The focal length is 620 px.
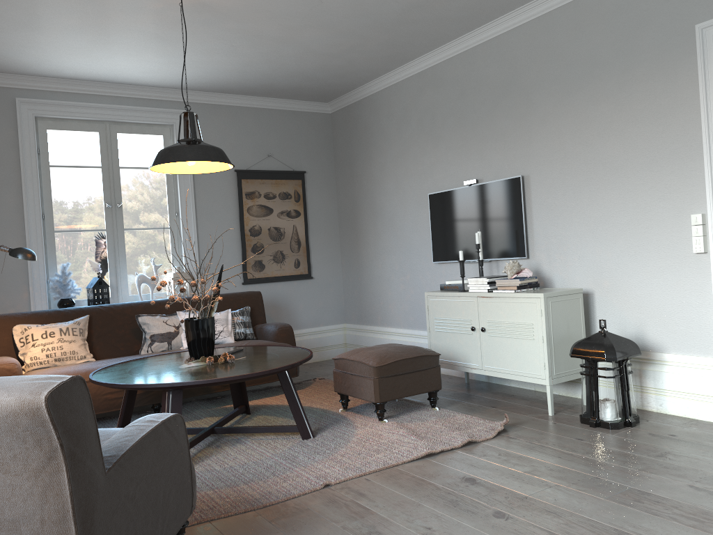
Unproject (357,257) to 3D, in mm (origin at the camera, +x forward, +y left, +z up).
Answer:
(6465, -11, 64)

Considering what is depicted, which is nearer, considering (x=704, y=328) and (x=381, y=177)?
(x=704, y=328)

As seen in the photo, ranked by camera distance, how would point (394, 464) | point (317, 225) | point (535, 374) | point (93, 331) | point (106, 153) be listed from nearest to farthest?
point (394, 464)
point (535, 374)
point (93, 331)
point (106, 153)
point (317, 225)

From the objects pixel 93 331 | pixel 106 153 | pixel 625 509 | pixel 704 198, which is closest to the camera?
pixel 625 509

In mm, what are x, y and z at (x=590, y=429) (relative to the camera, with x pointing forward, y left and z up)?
(3469, -1312, -932)

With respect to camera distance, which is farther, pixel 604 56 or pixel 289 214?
pixel 289 214

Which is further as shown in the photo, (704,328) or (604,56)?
(604,56)

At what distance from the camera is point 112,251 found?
5.50m

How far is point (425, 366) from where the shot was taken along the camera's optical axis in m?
3.99

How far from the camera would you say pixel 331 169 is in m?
6.71

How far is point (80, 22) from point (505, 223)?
3274 mm

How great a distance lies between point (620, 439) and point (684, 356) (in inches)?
28.8

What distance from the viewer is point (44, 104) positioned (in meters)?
5.19

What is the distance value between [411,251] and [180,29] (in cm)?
269

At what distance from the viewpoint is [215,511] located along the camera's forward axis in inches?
104

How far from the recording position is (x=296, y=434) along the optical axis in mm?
3738

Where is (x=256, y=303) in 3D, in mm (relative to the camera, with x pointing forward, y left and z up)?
(5526, 894, -357)

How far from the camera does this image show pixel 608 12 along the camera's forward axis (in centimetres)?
388

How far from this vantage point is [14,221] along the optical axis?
5057mm

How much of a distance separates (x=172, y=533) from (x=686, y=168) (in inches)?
127

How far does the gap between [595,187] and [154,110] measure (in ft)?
12.8

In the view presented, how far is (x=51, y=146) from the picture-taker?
5.27 meters

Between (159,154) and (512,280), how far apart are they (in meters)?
2.35
